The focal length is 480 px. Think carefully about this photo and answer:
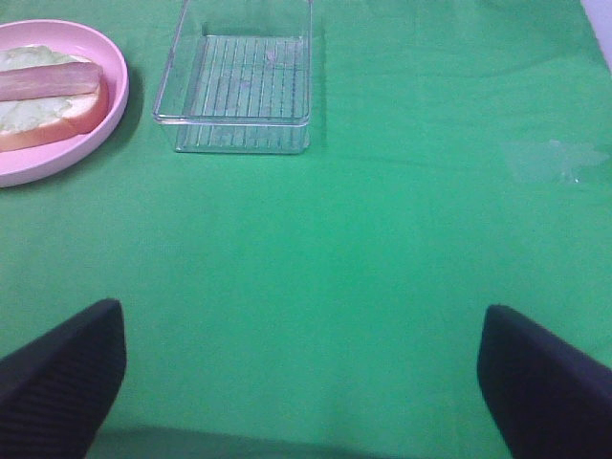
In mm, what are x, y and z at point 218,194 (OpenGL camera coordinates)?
(-74, 15, -403)

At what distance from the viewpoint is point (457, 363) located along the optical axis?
1.060 feet

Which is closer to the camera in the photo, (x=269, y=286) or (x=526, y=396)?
(x=526, y=396)

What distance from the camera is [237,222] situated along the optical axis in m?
0.387

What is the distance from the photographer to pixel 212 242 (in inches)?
14.80

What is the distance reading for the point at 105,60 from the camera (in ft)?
1.549

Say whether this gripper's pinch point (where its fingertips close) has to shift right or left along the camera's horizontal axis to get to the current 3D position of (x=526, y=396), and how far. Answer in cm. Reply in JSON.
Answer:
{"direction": "right", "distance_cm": 4.6}

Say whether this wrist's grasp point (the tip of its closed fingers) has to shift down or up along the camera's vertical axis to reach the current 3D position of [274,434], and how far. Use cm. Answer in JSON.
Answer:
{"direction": "down", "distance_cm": 10.6}

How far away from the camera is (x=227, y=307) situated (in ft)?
1.130

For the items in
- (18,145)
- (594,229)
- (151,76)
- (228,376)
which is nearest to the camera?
(228,376)

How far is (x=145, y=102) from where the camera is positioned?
0.465 meters

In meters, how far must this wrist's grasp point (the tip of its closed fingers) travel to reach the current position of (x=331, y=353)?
0.216

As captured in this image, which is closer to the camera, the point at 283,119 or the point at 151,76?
the point at 283,119

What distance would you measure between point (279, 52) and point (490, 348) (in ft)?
1.484

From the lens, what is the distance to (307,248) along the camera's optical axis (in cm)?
37.3

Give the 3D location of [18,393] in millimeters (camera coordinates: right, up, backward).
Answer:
(-45, -29, -76)

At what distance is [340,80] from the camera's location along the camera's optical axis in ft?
1.600

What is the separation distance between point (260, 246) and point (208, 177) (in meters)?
0.084

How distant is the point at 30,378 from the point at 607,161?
47.4 centimetres

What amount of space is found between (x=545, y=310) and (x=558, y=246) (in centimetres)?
5.9

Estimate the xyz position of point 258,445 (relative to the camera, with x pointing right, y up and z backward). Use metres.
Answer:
(-0.029, -0.142, -0.294)

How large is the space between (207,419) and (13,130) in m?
0.295

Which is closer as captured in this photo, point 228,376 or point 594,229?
point 228,376

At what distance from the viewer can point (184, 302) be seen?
1.136 feet

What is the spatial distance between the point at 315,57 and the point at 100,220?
0.894 feet

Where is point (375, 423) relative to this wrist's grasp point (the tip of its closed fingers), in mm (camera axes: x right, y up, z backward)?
(43, -101, -181)

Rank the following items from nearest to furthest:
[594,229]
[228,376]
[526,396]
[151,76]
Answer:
[526,396]
[228,376]
[594,229]
[151,76]
